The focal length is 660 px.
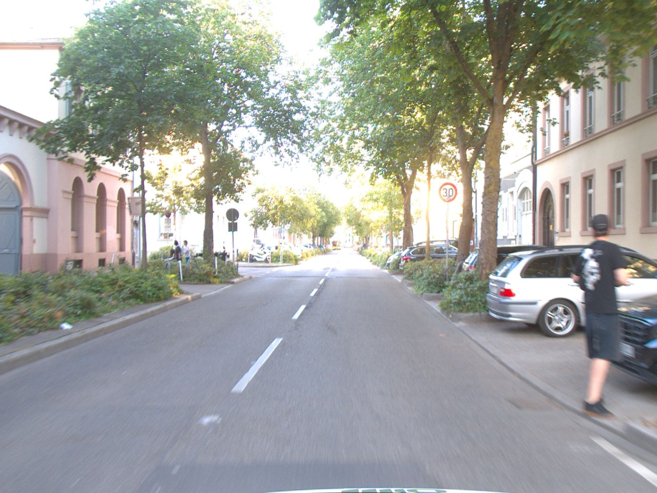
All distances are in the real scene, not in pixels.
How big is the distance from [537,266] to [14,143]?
19141 mm

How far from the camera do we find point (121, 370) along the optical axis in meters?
8.75

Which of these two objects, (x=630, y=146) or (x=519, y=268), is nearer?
(x=519, y=268)

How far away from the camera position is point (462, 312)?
13.5m

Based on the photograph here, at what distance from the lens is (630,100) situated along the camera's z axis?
2034cm

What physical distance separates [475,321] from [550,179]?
57.2 feet

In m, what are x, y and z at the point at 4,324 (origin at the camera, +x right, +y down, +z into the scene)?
(-4.78, 1.10, 10.04)

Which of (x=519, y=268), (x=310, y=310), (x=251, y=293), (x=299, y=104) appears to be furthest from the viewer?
(x=299, y=104)

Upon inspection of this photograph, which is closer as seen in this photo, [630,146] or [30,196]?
[630,146]

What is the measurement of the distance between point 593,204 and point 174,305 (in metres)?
15.6

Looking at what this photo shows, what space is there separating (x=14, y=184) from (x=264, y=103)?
9723 mm

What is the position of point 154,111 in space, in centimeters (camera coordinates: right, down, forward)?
(-493, -367, 1906)

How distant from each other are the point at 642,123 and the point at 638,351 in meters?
15.2

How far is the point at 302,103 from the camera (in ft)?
99.9

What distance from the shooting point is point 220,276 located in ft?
85.6

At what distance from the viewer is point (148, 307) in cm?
1586

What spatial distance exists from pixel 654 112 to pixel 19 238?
21878 mm

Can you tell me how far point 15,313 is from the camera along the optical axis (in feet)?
36.0

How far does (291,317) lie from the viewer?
14.4 metres

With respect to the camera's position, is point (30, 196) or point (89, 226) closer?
point (30, 196)

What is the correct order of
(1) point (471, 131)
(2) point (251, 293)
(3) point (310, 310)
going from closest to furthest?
(3) point (310, 310) < (1) point (471, 131) < (2) point (251, 293)

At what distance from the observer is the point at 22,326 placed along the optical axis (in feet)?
36.9

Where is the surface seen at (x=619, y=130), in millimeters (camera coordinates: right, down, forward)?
(9471, -3604, 21165)
